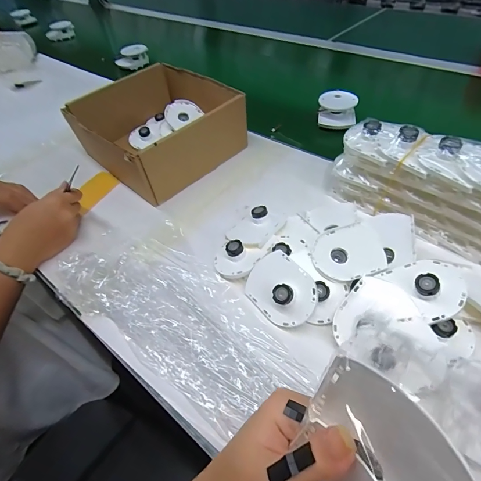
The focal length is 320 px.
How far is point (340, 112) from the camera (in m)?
0.537
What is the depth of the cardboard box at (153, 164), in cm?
51.5
